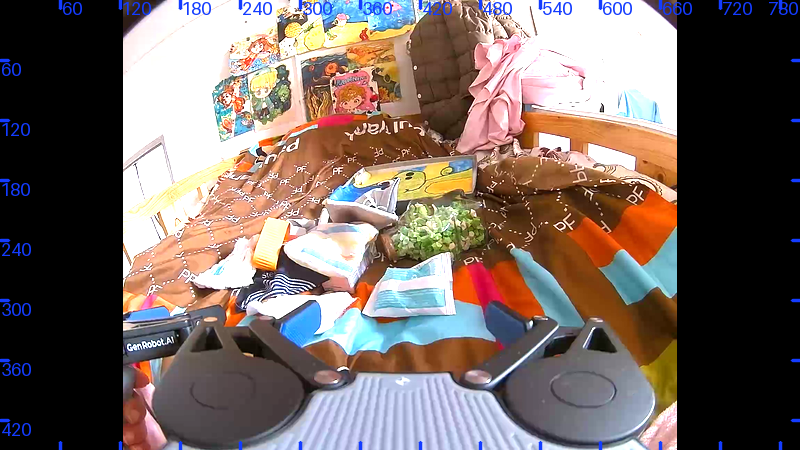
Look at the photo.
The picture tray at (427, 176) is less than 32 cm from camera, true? No
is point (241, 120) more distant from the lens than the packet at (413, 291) Yes
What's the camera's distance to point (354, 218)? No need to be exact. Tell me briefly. Approximately 41 cm.
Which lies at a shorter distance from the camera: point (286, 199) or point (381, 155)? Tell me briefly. Looks like point (286, 199).
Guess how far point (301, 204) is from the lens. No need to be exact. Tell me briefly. The camera is 64 cm from point (301, 204).
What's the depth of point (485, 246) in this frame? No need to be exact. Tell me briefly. 40 cm.
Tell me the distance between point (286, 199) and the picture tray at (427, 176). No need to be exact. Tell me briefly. It comes to 41 cm.
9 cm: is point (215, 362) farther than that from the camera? No
